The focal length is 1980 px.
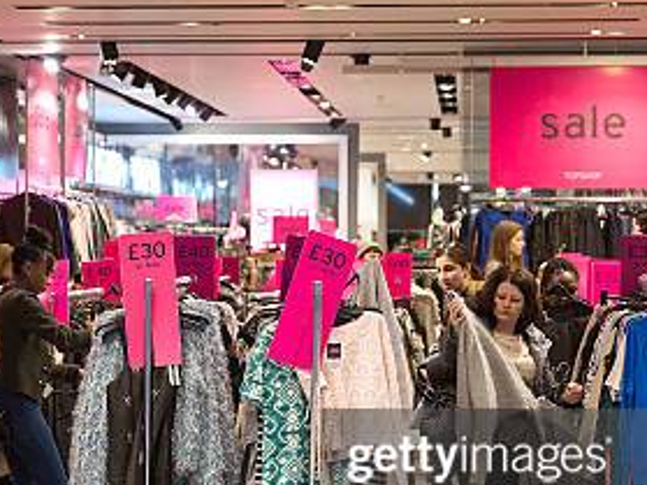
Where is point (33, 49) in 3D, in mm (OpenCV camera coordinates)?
(-2383, -1585, 16252)

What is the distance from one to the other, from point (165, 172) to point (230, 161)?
1404mm

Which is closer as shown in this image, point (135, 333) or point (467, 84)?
point (135, 333)

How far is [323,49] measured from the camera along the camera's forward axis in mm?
16819

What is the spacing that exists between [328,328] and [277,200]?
52.5ft

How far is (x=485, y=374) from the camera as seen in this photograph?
7394 mm

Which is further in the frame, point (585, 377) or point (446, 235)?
point (446, 235)

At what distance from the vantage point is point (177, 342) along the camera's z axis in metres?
7.09

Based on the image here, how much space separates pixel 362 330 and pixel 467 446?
56 cm

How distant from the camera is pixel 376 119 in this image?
85.5 feet

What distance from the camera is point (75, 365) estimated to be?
10178 millimetres

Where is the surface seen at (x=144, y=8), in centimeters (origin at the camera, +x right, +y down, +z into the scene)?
(-124, -163, 1379)

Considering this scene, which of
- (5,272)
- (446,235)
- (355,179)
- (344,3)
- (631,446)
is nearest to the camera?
(631,446)

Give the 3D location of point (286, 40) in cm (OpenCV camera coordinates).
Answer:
(-30, -161, 1588)

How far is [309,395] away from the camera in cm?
698

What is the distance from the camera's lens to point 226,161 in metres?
27.5

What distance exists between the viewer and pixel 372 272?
728 cm

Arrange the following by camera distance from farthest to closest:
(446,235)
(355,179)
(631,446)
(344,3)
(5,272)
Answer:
(355,179) > (446,235) > (344,3) > (5,272) > (631,446)

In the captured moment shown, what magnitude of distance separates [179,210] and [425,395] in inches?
546

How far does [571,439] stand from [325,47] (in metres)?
9.79

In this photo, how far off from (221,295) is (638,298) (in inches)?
75.2

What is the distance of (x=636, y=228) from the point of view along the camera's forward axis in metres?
14.4

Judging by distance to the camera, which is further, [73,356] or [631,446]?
[73,356]
